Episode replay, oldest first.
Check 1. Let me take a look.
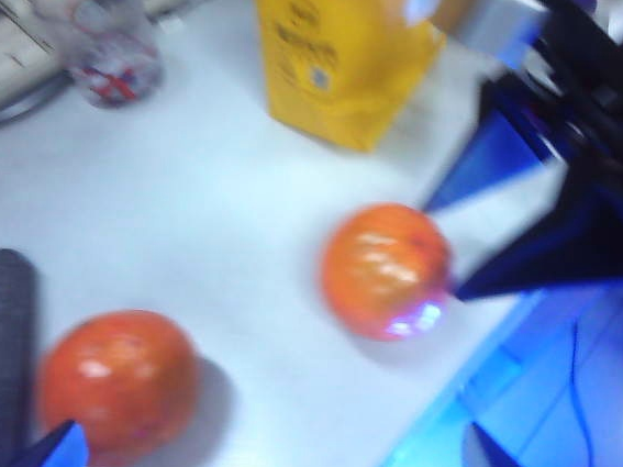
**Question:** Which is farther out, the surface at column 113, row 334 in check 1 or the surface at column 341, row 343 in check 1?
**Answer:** the surface at column 341, row 343 in check 1

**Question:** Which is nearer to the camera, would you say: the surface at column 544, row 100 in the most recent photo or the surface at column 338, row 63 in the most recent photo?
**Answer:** the surface at column 544, row 100 in the most recent photo

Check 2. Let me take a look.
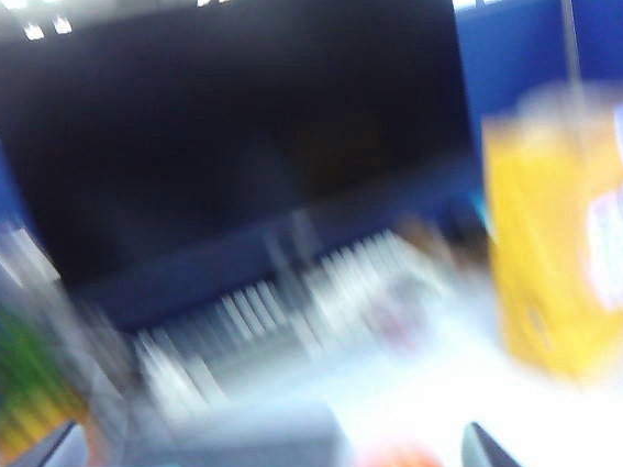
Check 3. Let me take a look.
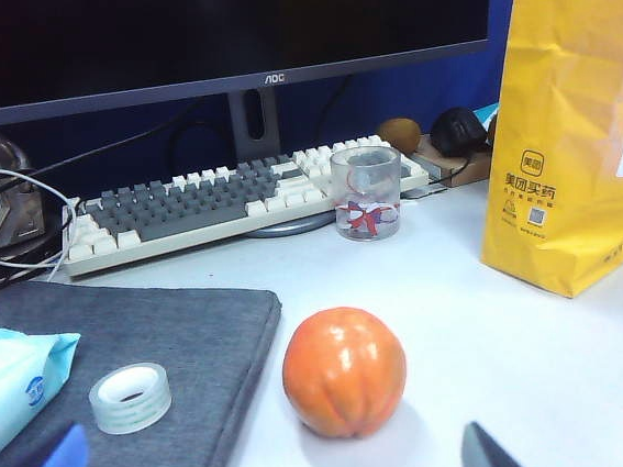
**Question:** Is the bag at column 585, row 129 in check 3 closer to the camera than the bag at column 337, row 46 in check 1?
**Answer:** no

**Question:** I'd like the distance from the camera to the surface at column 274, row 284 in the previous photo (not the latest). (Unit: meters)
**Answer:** 0.842 m

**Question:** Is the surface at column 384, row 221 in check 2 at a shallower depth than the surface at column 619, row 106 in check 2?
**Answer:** no

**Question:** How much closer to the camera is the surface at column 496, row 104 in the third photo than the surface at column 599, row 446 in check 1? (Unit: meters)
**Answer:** 0.189 m

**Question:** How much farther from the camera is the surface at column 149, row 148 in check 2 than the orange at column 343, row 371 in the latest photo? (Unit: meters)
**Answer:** 0.316 m

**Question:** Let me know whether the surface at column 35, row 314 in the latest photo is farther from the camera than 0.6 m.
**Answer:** no

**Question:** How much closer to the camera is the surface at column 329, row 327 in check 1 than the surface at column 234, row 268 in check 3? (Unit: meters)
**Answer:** 0.224 m

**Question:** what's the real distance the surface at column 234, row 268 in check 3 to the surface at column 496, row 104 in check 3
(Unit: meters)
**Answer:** 0.536 m

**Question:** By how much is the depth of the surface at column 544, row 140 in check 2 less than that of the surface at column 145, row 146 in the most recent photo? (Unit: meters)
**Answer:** 0.255 m

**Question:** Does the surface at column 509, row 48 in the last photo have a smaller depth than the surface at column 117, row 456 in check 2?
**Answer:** yes

